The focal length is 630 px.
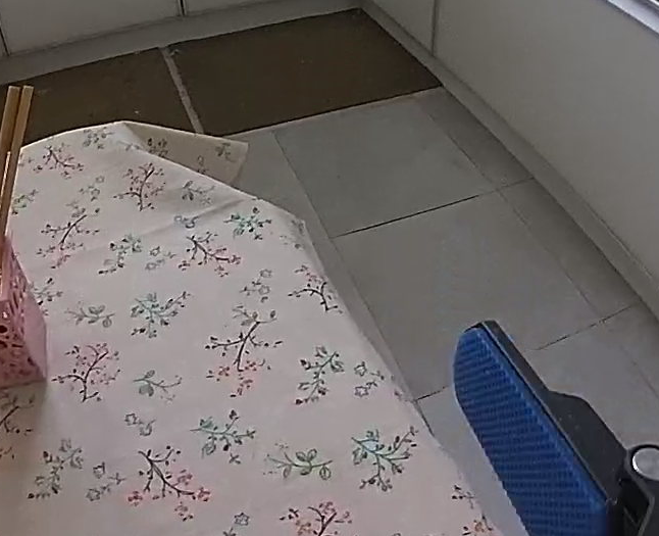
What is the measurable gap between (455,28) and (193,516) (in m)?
0.92

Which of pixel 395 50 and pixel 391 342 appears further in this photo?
pixel 395 50

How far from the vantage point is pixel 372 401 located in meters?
0.45

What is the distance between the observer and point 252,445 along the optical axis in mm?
428

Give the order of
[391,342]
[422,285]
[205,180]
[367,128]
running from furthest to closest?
[367,128]
[422,285]
[391,342]
[205,180]

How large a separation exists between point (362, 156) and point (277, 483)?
752 millimetres

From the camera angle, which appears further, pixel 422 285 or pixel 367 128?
pixel 367 128

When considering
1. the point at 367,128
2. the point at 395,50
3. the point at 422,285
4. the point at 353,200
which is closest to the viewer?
the point at 422,285

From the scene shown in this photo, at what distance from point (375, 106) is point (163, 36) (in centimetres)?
52.9

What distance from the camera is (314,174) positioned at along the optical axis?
3.418 feet

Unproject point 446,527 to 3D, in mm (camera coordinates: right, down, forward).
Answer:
(82, 171, 386)

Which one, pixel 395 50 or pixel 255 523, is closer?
pixel 255 523

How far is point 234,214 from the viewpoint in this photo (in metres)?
0.59

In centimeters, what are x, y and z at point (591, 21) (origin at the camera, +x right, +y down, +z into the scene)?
(35.0, -29.4, 71.7)

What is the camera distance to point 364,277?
2.919 feet

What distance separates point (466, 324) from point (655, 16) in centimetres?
45.4

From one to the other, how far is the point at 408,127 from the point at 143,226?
2.222 feet

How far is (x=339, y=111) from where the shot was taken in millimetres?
1168

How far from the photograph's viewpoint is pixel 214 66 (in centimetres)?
128.2

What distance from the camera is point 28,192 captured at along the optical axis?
1.934ft

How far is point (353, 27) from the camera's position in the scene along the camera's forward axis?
140.0 cm

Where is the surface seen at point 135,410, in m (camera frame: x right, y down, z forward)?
(-0.138, 0.108, 0.441)

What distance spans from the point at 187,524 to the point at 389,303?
517 mm
